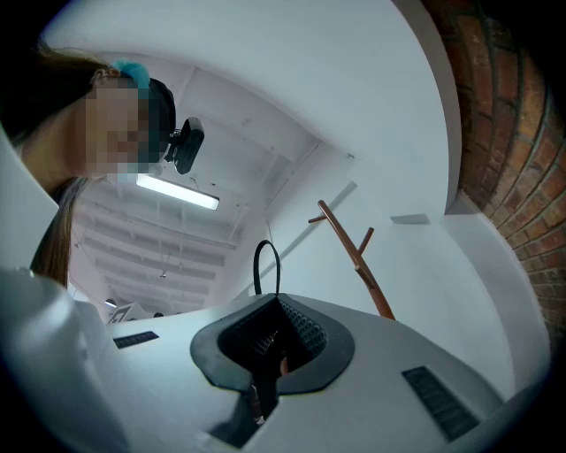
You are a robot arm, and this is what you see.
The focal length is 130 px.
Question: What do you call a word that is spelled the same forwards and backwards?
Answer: It is called a palindrome.

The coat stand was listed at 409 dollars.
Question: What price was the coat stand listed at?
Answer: 409 dollars

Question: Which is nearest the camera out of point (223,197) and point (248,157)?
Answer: Point (248,157), I think.

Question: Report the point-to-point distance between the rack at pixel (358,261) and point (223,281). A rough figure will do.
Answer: My estimate is 3.7 metres.

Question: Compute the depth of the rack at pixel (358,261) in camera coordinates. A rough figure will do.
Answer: 0.4 metres or so.

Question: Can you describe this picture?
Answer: It is a tilted, wide-angle view looking up past a pale surface with a black-rimmed opening, showing a person with a blurred face and a device on their head, a branching wooden stand, white walls, a lit ceiling lamp and some brickwork.

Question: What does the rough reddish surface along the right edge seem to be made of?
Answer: It seems to be made of bricks.

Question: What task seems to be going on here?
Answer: Someone wearing a head-mounted device seems to be recording a demonstration with a gripper, though the exact task isn't clear.

